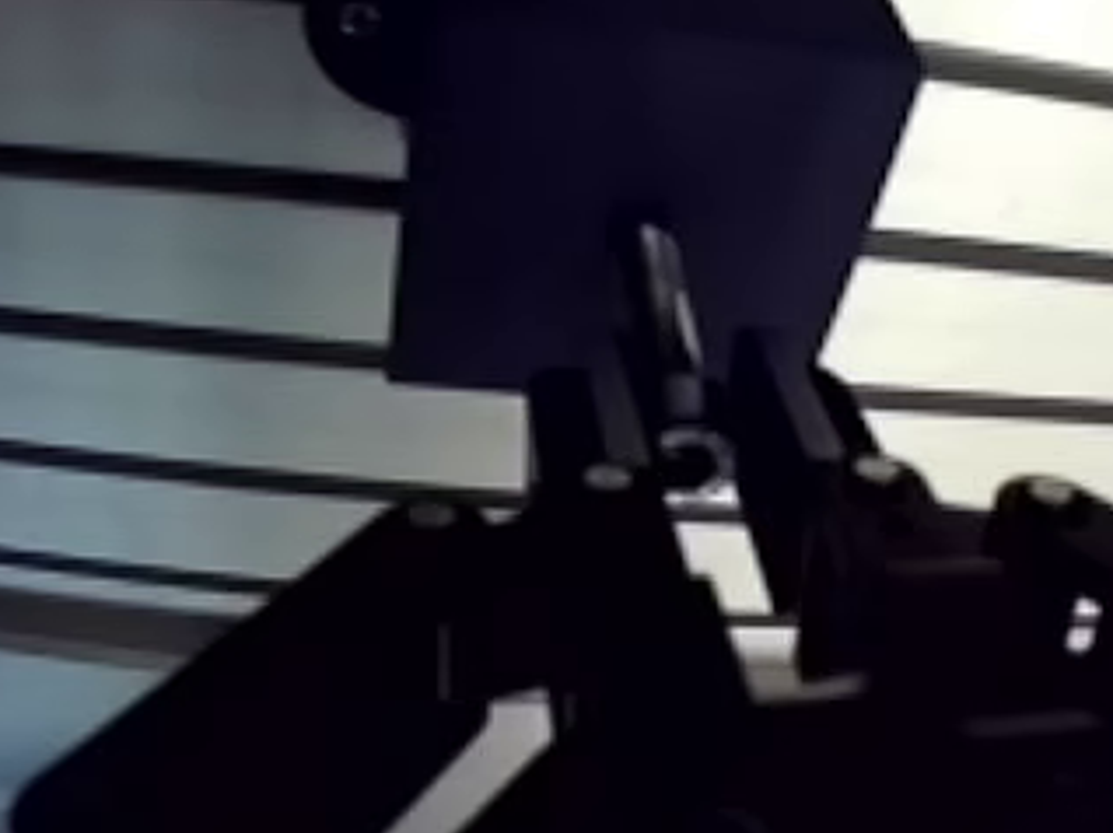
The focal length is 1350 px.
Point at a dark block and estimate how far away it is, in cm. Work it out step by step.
Location: (652, 57)
Opposite edges: (408, 116), (918, 72)
Span in pixels = sqrt((918 - 408)**2 + (116 - 72)**2) = 512 px
Real span ~ 7.6 cm
Distance from the camera = focal length * real span / span in pixels = 1350 * 7.6 / 512 = 20.0 cm
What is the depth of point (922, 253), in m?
0.305
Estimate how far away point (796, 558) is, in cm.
14.3
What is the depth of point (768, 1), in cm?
19.9
